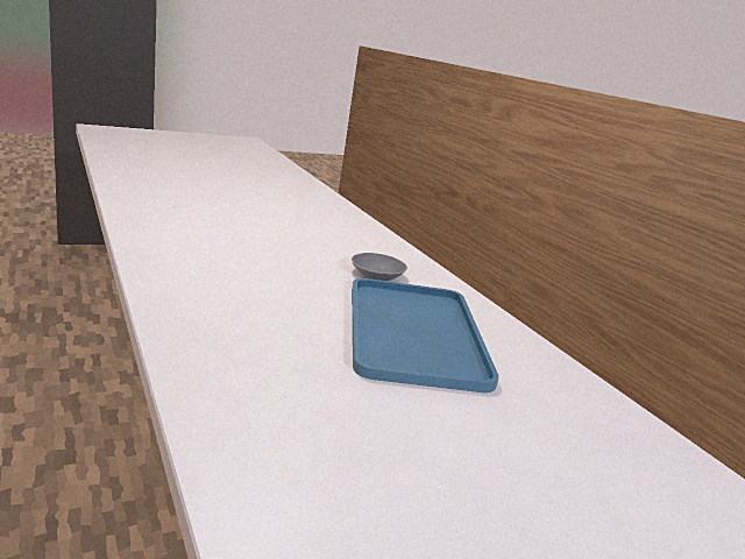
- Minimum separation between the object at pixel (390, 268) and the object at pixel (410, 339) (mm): 9
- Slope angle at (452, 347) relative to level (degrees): 0
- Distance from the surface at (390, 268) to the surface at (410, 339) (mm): 242
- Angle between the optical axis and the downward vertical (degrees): 68
